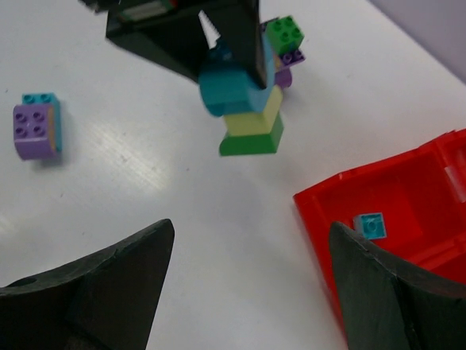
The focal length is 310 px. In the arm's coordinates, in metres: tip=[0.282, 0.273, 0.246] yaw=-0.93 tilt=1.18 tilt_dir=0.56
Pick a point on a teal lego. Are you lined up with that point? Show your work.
Teal lego: at (228, 91)
Where the gripper would land if lowered straight down: (220, 261)
Error right in the picture ≈ -0.012 m, ignoring height (the point only appears right of the landing spot because of the viewpoint)
Error up in the picture ≈ 0.085 m
Picture right, in the arm's axes = (cos(yaw), sin(yaw)) = (cos(-0.93), sin(-0.93)) = (0.598, -0.802)
Picture up, in the arm's axes = (-sin(yaw), cos(yaw)) = (0.802, 0.598)
Move = error right × picture right + error up × picture up = -0.012 × (0.598, -0.802) + 0.085 × (0.802, 0.598) = (0.061, 0.060) m
New position = tip + move = (0.282, 0.273) + (0.061, 0.060) = (0.343, 0.333) m
Length of the move = √(0.061² + 0.060²) = 0.086 m
Lined up (within 0.02 m)? 0.086 ≥ 0.02, so no
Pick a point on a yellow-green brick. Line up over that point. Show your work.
Yellow-green brick: at (248, 123)
Where the gripper would land if lowered straight down: (220, 261)
Error right in the picture ≈ 0.005 m
Error up in the picture ≈ 0.081 m
Picture right, in the arm's axes = (cos(yaw), sin(yaw)) = (cos(-0.93), sin(-0.93)) = (0.598, -0.802)
Picture up, in the arm's axes = (-sin(yaw), cos(yaw)) = (0.802, 0.598)
Move = error right × picture right + error up × picture up = 0.005 × (0.598, -0.802) + 0.081 × (0.802, 0.598) = (0.068, 0.044) m
New position = tip + move = (0.282, 0.273) + (0.068, 0.044) = (0.350, 0.317) m
Length of the move = √(0.068² + 0.044²) = 0.081 m
Already lined up (within 0.02 m)? 0.081 ≥ 0.02, so no
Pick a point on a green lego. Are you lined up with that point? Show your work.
Green lego: at (284, 35)
Where the gripper would land if lowered straight down: (220, 261)
Error right in the picture ≈ 0.053 m
Error up in the picture ≈ 0.236 m
Picture right, in the arm's axes = (cos(yaw), sin(yaw)) = (cos(-0.93), sin(-0.93)) = (0.598, -0.802)
Picture up, in the arm's axes = (-sin(yaw), cos(yaw)) = (0.802, 0.598)
Move = error right × picture right + error up × picture up = 0.053 × (0.598, -0.802) + 0.236 × (0.802, 0.598) = (0.221, 0.099) m
New position = tip + move = (0.282, 0.273) + (0.221, 0.099) = (0.503, 0.372) m
Length of the move = √(0.221² + 0.099²) = 0.242 m
Lined up (within 0.02 m)? 0.242 ≥ 0.02, so no
